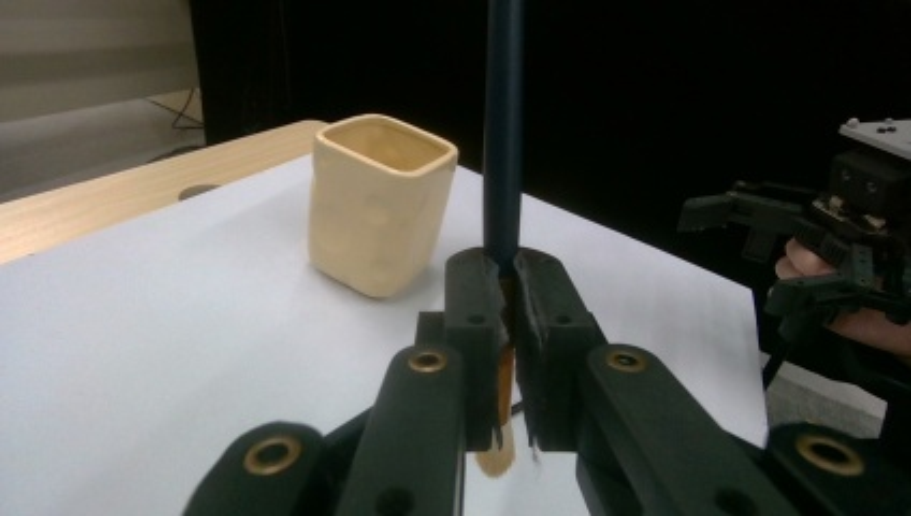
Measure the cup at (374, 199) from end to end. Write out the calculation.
Actual size ≈ 13.2 cm
Edges: (353, 287), (393, 120)
Size in pixels = √((393 - 353)² + (287 - 120)²) = 172 px
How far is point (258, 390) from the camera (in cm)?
27.0
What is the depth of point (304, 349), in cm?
30.2
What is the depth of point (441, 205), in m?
0.35
